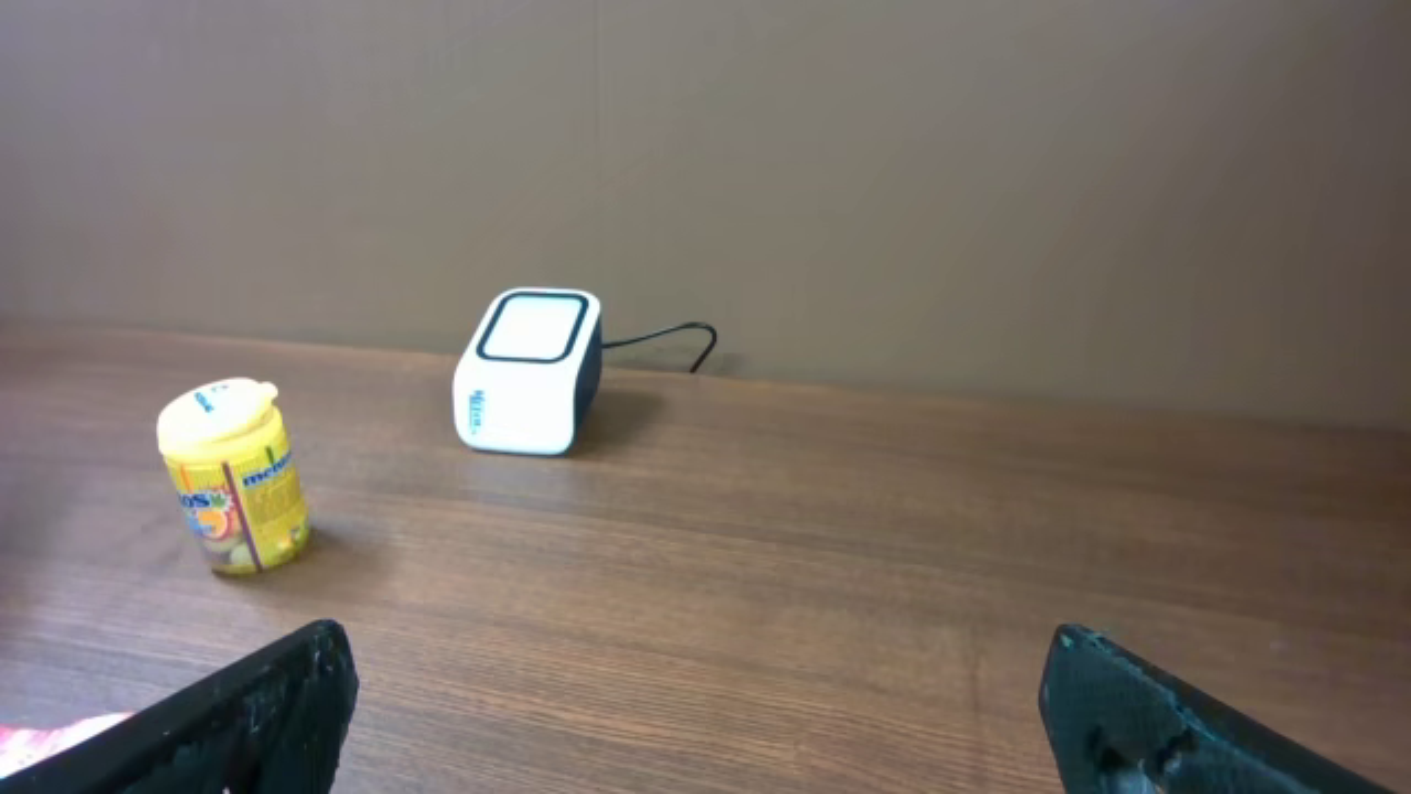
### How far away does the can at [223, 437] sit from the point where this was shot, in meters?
0.362 meters

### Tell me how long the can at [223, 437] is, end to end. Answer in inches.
4.2 inches

